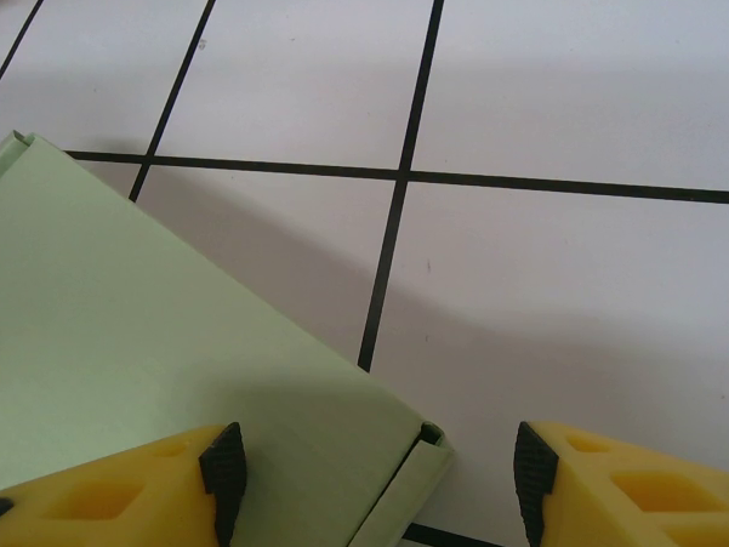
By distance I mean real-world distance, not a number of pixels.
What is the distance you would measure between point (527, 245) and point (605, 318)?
2.9 centimetres

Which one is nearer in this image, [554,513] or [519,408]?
[554,513]

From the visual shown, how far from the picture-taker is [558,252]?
0.442ft

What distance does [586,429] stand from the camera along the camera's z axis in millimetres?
118

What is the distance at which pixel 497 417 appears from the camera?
0.123 meters

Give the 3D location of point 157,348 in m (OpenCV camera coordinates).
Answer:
(-0.047, 0.017, 0.109)

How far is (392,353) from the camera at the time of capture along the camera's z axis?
13.5 cm

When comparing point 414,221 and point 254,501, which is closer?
point 254,501

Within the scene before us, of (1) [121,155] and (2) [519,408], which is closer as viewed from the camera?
(2) [519,408]

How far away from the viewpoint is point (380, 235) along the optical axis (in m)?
0.149

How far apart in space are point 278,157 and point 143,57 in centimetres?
9.0

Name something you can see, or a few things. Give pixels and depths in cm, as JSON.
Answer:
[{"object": "box", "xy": [125, 329], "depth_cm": 11.2}]

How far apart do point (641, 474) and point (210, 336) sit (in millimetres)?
86

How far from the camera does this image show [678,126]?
0.139 m

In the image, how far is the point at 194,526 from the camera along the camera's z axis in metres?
0.072

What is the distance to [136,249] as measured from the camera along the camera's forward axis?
0.119 metres

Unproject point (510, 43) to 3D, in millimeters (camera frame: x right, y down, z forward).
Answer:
(50, -79, 163)

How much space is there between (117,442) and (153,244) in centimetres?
4.6
